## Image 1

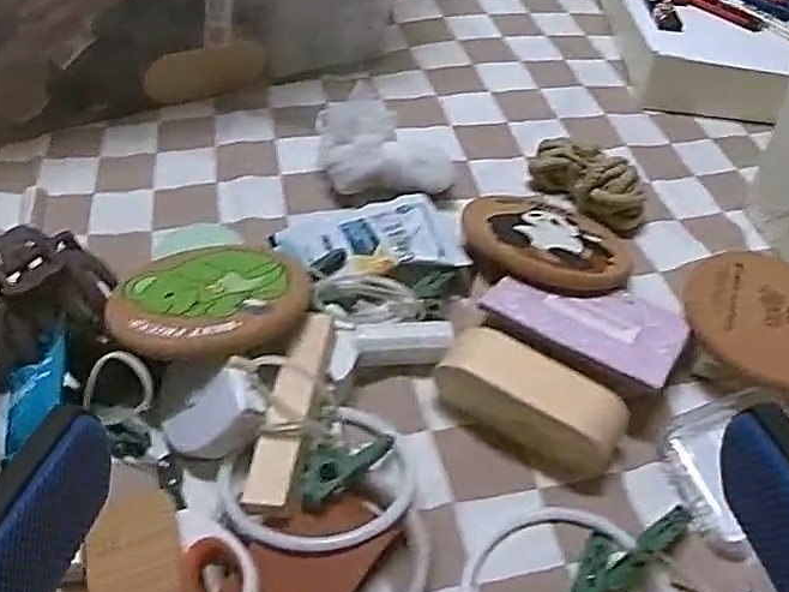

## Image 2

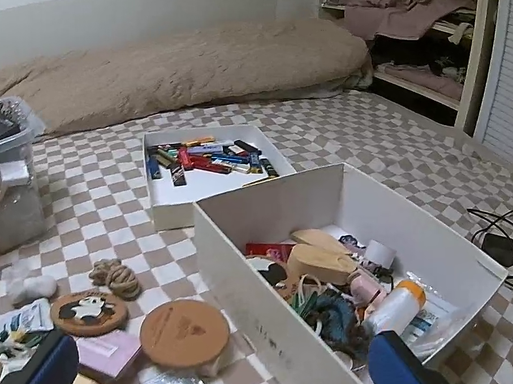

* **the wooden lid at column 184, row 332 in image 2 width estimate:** 3.8 inches.
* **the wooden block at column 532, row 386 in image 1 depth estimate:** 11.7 inches.
